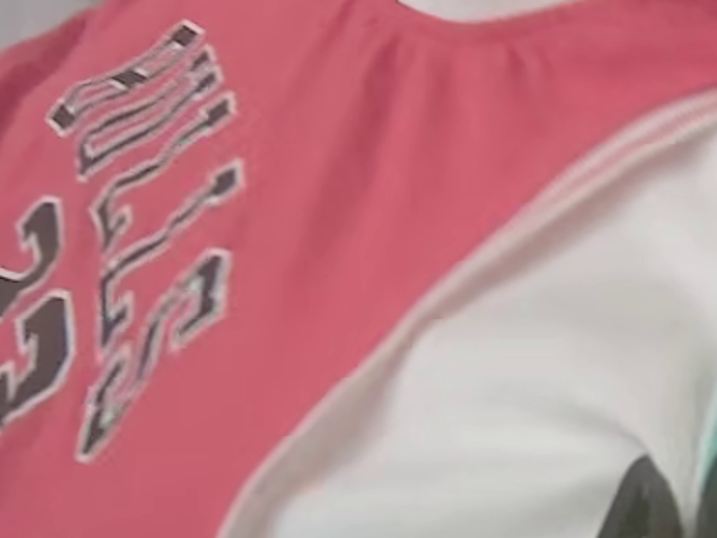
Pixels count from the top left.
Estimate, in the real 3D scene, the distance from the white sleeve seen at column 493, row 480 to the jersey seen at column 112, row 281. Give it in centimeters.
18.7 cm

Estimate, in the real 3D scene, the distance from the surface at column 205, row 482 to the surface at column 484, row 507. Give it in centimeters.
10.0 cm

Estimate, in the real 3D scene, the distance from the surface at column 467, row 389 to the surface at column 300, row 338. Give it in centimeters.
8.1 cm

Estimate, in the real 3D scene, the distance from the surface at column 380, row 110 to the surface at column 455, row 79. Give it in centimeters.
2.3 cm

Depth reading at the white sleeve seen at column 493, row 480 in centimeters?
13.1 cm

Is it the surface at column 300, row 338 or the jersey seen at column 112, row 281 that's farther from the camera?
The jersey seen at column 112, row 281

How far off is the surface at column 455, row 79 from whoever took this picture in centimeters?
22.7 cm

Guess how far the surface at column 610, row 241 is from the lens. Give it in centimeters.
14.5 cm

